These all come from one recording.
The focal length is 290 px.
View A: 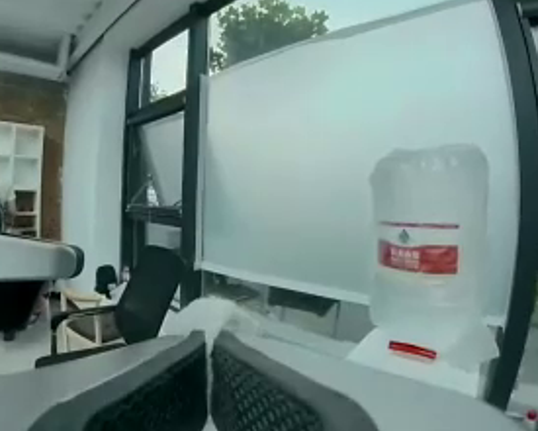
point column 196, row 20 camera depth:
5.7 ft.
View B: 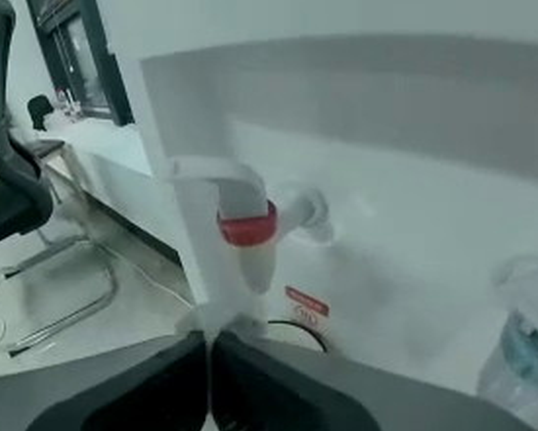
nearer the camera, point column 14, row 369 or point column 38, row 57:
Point column 14, row 369.
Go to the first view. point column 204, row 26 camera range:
5.9 ft.
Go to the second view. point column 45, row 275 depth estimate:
3.3 ft.
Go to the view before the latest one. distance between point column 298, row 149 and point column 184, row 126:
2.7 ft.
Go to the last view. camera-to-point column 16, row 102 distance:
5.4 ft.
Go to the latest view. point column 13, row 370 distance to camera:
2.1 ft.
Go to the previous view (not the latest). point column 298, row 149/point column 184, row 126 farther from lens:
Point column 184, row 126.
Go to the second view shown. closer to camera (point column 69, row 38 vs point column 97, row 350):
Point column 97, row 350.
